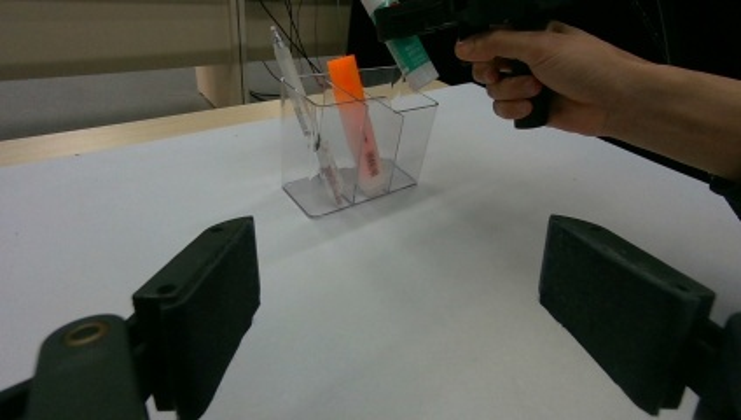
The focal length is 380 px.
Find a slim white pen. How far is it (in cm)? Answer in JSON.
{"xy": [331, 175], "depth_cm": 30.3}
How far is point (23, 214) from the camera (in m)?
0.281
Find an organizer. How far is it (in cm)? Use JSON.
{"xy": [331, 126], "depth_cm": 27.6}
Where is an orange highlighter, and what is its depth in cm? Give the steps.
Pixel: (343, 65)
Edges: (340, 58), (375, 195)
Size in the image = √((375 − 340)² + (195 − 58)²) = 141 px
Physical size ≈ 12.1 cm
Depth = focal length × physical size / size in the image = 380 × 12.1 / 141 = 32.6 cm
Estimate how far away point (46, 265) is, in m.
0.248
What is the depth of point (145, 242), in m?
0.276
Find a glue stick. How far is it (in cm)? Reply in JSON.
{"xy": [408, 51], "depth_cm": 30.4}
